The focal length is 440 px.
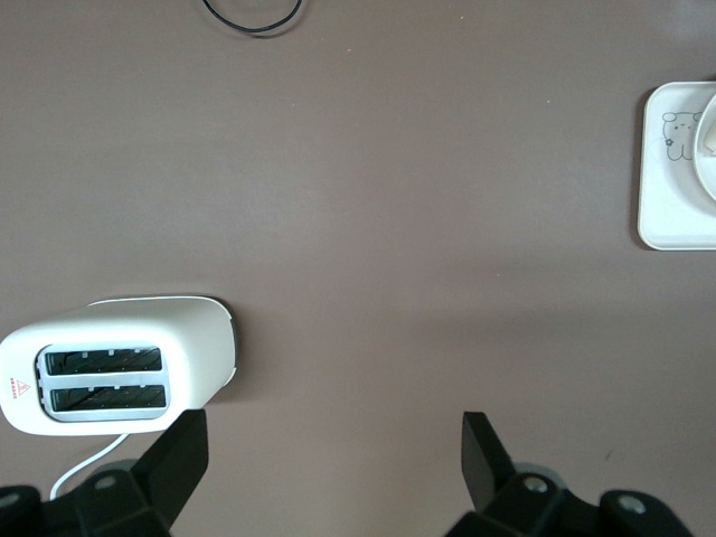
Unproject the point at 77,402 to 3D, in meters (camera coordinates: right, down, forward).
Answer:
(-0.335, 0.152, 0.507)

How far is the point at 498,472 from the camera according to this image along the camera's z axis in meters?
0.114

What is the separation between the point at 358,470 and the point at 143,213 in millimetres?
484

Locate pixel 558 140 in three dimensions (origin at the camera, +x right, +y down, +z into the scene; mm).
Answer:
(269, -181, 588)

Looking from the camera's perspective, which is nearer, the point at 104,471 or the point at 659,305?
the point at 104,471

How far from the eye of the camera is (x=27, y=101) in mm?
594

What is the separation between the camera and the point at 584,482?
2.086 feet

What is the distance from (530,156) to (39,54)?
2.245 feet

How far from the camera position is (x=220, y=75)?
23.08 inches

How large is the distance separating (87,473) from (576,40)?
36.73 inches

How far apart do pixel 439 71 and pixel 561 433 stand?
21.34 inches

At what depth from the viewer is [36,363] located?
481mm

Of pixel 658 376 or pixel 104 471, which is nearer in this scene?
pixel 104 471

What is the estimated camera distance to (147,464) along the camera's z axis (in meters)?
0.116

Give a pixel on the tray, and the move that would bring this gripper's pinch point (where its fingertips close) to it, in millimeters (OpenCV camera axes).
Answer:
(660, 168), offset (418, -205, 422)

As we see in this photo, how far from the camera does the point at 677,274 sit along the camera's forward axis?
603 millimetres

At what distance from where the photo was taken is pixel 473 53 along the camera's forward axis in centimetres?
57.8

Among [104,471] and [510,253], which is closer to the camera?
[104,471]
